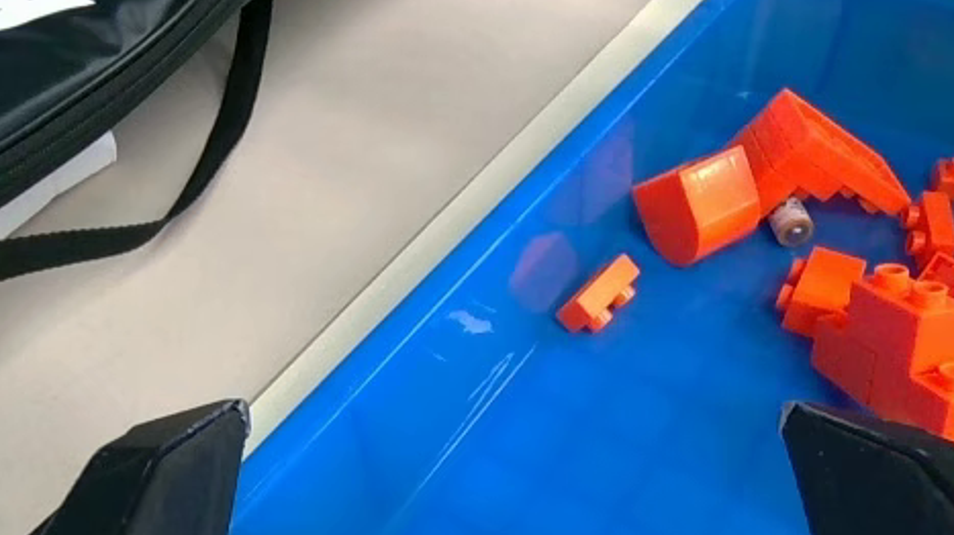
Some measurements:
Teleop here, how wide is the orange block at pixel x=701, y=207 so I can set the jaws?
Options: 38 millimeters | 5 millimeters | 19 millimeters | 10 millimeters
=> 38 millimeters
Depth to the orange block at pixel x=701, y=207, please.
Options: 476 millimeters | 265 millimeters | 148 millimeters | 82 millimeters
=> 265 millimeters
